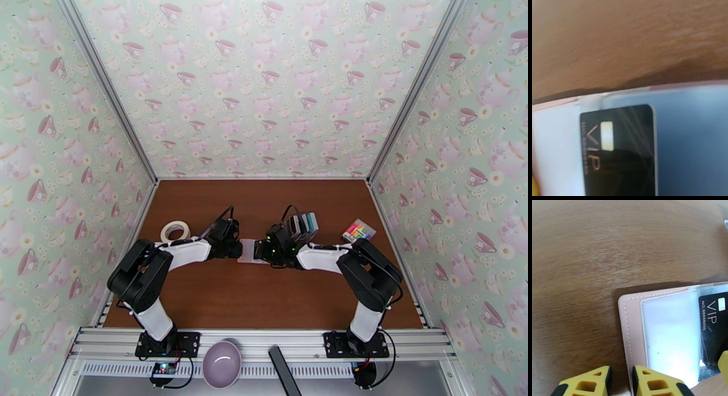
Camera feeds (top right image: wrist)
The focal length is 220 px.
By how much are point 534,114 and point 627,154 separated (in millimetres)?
101

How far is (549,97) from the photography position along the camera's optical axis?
0.463 feet

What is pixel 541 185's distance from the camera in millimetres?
143

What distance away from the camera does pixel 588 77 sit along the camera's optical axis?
121 mm

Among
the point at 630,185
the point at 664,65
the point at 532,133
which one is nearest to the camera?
the point at 630,185

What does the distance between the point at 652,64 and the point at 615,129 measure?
36mm

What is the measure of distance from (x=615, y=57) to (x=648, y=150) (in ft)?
0.18

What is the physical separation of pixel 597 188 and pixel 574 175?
3.9 cm

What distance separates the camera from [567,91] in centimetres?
13.0

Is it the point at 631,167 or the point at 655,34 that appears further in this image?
the point at 655,34

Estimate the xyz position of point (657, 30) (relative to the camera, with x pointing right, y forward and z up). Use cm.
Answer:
(1.2, 9.8, 3.2)

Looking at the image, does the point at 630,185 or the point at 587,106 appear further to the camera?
the point at 587,106

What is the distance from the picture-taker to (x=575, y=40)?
129 millimetres

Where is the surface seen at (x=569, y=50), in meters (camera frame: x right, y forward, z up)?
(-0.038, 0.132, 0.030)

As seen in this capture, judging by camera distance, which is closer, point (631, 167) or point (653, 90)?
point (631, 167)

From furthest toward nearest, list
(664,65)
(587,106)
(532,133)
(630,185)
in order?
(532,133) → (587,106) → (664,65) → (630,185)

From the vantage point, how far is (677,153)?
0.281ft

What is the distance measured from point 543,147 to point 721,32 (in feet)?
0.42

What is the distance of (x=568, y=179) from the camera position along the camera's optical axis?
4.82 inches

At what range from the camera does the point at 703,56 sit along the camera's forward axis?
0.09 m

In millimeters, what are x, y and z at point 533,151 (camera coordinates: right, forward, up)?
(-73, 150, -37)

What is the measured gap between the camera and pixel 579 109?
0.12m

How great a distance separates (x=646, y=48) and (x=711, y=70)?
0.03m
